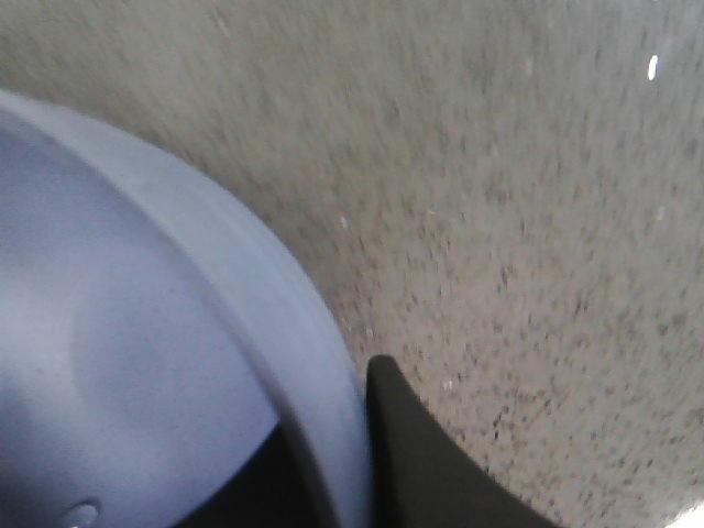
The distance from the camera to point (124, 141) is 4.7 inches.
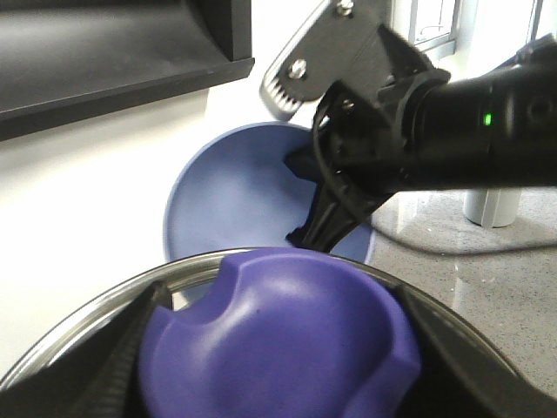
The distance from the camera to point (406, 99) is 8.6 inches.
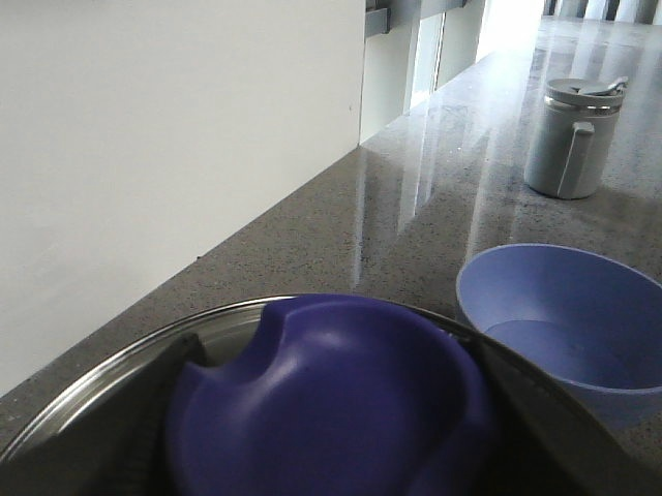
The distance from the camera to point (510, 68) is 48.2 inches.
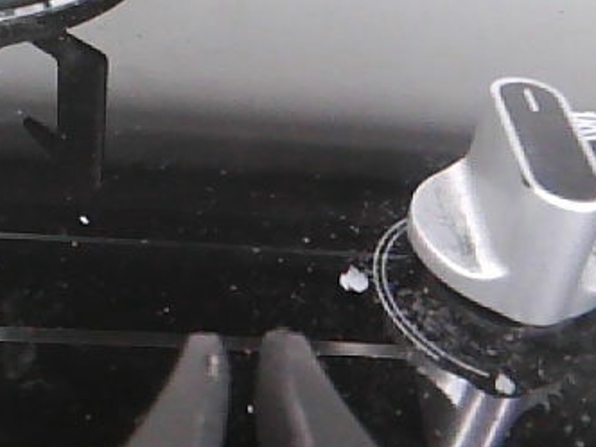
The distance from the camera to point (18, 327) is 6.8 inches.
